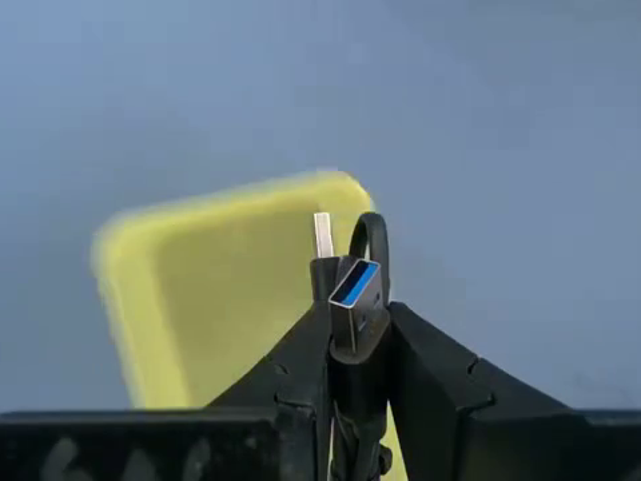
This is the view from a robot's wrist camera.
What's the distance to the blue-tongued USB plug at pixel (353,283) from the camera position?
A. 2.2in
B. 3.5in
B
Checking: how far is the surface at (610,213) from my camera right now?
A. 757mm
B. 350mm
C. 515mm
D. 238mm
B
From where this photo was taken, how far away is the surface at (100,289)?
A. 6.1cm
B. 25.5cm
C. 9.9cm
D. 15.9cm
B
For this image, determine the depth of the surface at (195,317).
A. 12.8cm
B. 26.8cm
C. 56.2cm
B
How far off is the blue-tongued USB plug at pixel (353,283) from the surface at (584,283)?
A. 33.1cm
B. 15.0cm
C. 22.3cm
A
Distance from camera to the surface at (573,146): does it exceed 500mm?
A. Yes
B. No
B
